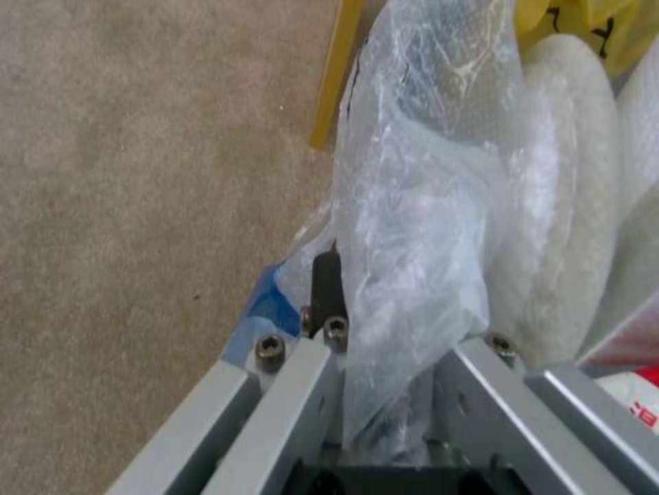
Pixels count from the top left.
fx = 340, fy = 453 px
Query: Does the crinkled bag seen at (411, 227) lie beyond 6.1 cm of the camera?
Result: yes
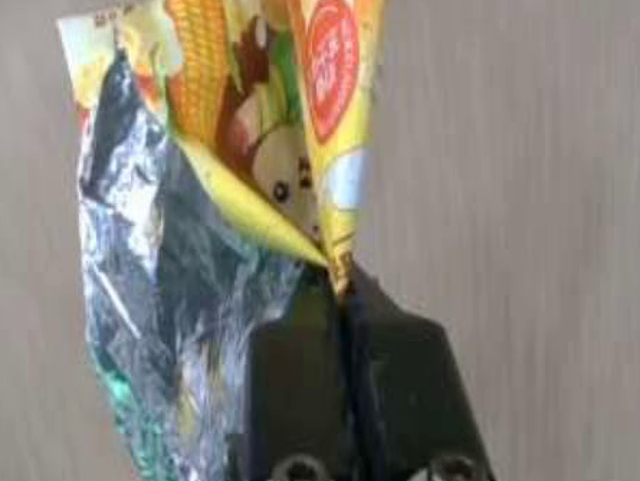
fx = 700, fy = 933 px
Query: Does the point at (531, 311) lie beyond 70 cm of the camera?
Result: no
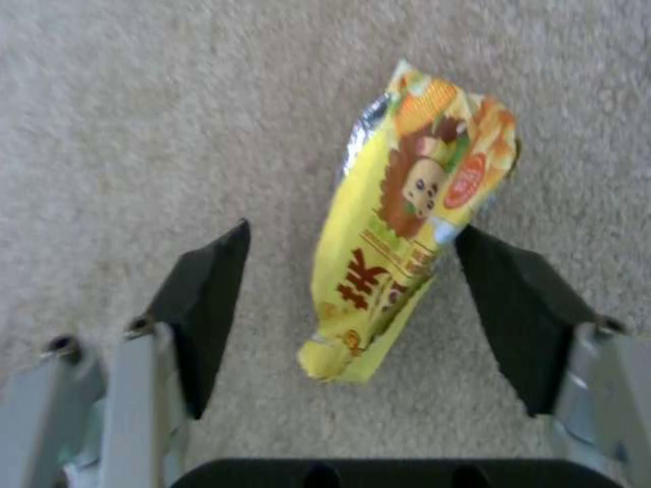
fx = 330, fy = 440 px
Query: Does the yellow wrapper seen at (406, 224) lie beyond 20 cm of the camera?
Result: no
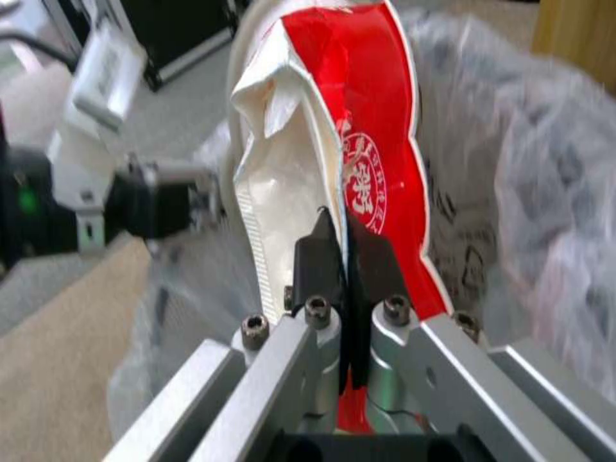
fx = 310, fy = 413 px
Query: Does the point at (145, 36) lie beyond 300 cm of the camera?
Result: no
